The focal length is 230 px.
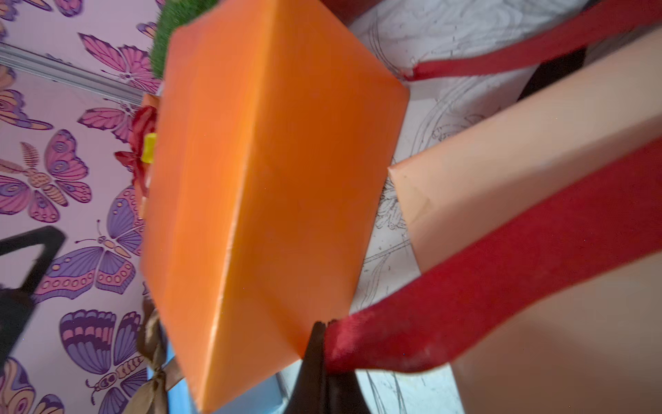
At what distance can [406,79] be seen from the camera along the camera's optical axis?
0.16m

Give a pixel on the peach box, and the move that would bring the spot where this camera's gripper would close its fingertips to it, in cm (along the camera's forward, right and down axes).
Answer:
(501, 161), offset (-2.2, 5.5, -6.3)

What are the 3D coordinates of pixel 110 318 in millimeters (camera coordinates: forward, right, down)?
(556, -514, 260)

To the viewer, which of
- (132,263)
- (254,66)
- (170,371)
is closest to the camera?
(254,66)

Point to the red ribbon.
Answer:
[465,286]

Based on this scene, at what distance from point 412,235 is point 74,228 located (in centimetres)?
77.3

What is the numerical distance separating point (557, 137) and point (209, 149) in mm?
128

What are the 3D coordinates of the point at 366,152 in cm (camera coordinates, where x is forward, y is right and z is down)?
(13.9, 2.5, -2.8)

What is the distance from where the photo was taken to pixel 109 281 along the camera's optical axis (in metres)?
0.57

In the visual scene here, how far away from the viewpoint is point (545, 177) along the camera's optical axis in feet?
0.22

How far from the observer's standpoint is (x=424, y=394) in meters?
0.14

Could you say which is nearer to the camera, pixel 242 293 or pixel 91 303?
pixel 242 293

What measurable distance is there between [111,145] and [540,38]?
2.838ft

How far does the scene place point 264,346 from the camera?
0.12m

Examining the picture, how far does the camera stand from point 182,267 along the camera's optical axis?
125 mm

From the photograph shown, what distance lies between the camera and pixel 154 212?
166 millimetres

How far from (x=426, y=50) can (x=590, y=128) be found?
0.12m

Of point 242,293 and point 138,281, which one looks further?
point 138,281

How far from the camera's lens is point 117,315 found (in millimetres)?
566
